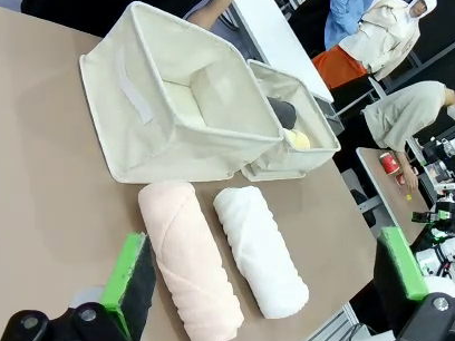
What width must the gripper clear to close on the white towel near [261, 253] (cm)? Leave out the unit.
7.7
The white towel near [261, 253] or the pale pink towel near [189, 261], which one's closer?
pale pink towel
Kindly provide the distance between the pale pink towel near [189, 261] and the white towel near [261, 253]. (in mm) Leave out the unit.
154
